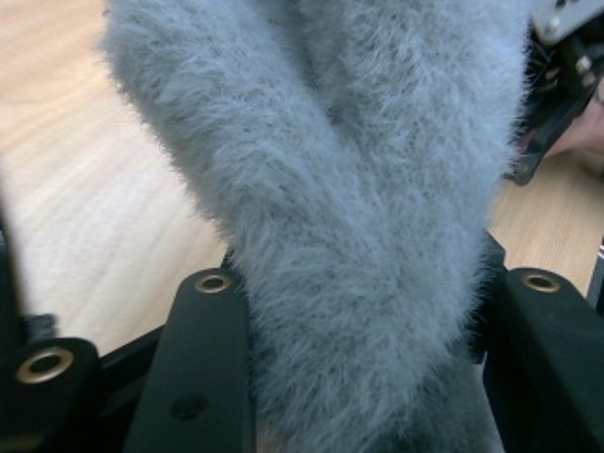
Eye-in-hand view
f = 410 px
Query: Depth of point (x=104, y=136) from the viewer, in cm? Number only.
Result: 23.9
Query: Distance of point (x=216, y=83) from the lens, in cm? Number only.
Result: 7.7
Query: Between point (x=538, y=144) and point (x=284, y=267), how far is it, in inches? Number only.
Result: 8.5
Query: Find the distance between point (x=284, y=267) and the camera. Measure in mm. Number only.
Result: 74
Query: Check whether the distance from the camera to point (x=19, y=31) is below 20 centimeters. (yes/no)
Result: no
